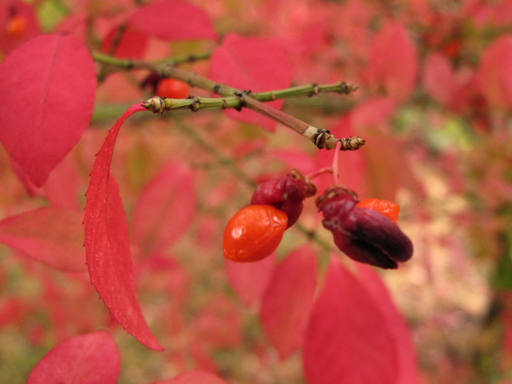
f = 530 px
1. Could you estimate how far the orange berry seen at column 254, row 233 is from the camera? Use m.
about 0.051 metres
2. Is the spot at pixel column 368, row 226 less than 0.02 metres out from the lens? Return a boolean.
false
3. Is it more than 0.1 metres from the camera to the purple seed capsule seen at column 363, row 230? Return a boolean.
false
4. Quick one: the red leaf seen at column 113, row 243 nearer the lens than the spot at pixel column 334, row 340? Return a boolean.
true
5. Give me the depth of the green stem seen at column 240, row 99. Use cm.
about 5.6 centimetres
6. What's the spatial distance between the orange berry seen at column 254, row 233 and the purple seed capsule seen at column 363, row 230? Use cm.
about 1.0 centimetres
